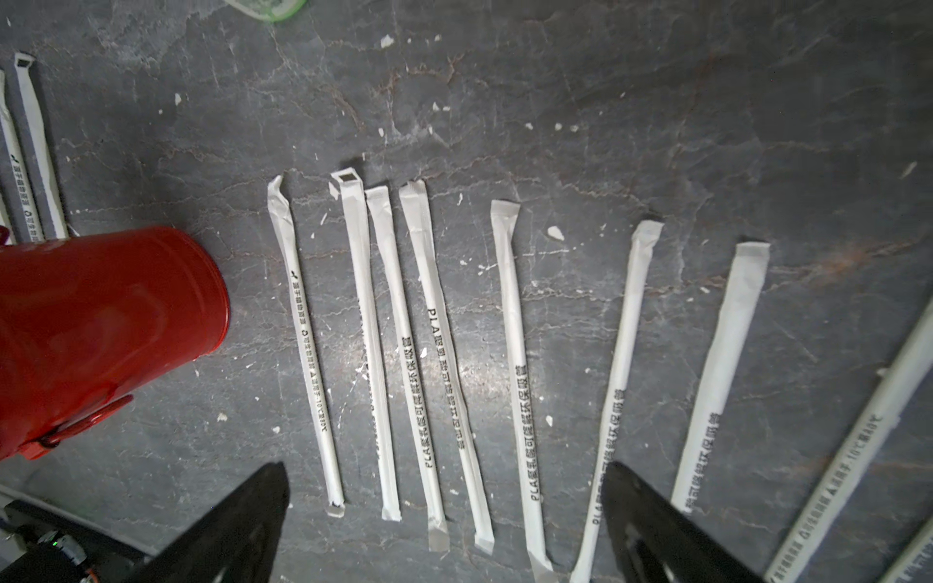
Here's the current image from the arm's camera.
Query: How much farther forward along the gripper's pointing direction is the red can than the fingertips? Answer in mm.
Result: 86 millimetres.
Query: Before approaching the red can, how far must I move horizontally and vertically to be lined up? Answer in mm.
Result: Left 177 millimetres, up 5 millimetres.
